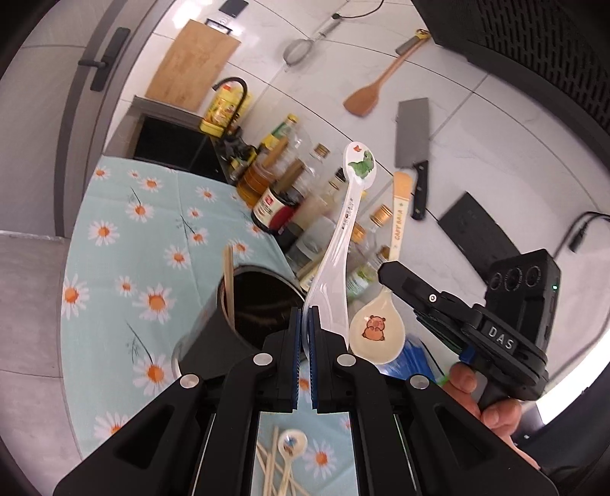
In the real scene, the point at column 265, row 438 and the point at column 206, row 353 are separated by 170 millimetres, point to point.
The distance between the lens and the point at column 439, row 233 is 401 millimetres.
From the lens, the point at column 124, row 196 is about 358 millimetres away.
